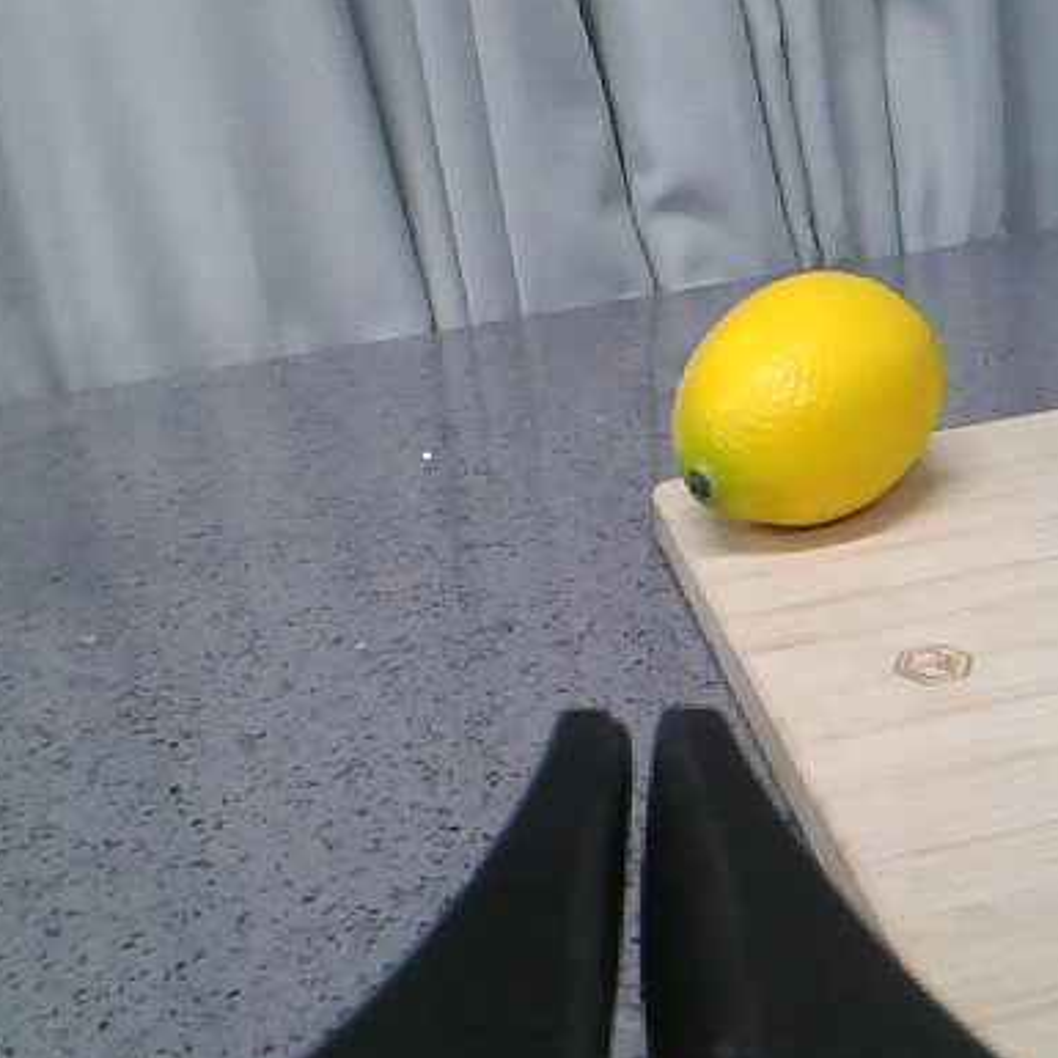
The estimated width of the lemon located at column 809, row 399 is 7.6 centimeters.
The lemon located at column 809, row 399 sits 34.8 centimeters from the camera.
